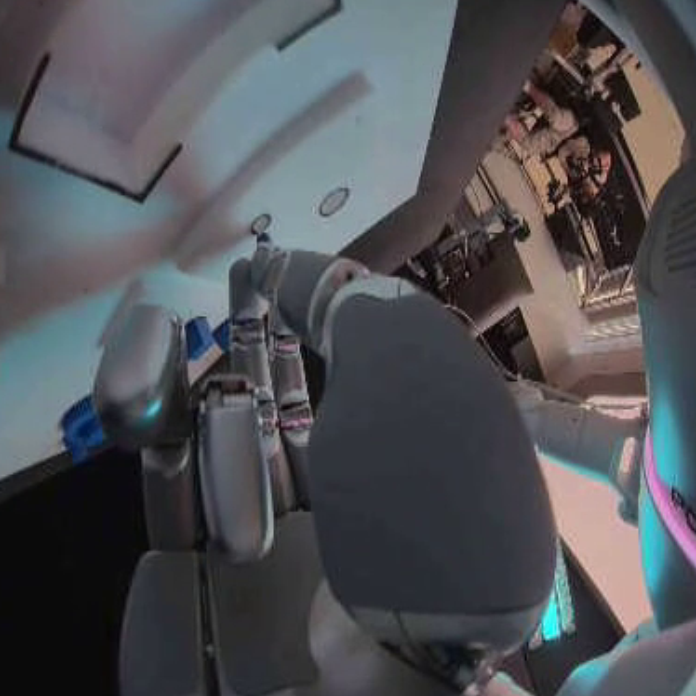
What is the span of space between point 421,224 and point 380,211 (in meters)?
0.18

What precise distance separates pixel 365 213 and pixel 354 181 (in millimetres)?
56

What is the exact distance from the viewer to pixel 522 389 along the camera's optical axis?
0.42 metres

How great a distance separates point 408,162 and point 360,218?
0.06 m

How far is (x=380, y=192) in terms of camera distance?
0.19 metres

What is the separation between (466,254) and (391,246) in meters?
1.23

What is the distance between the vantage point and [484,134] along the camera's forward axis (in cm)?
20.2

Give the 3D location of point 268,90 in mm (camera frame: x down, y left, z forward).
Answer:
(-68, 24, 63)

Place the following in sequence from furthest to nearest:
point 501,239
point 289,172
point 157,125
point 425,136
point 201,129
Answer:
point 501,239, point 425,136, point 289,172, point 201,129, point 157,125

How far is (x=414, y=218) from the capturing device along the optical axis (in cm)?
32.2

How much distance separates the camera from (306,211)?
0.462 feet

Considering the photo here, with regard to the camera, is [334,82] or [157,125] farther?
[334,82]

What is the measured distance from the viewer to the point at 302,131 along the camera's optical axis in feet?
0.29

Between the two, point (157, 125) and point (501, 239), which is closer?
point (157, 125)

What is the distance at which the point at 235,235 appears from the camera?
0.12 meters

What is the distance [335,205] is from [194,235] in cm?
9.4

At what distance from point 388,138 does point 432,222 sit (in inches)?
12.13

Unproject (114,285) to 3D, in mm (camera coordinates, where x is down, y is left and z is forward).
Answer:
(-24, 103, 81)

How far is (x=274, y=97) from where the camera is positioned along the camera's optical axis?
67 millimetres

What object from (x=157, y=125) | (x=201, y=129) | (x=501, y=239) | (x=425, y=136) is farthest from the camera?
(x=501, y=239)

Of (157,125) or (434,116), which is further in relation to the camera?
(434,116)

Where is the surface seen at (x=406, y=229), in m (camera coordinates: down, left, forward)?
(-0.138, -0.086, 0.349)

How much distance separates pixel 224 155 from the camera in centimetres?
7.5
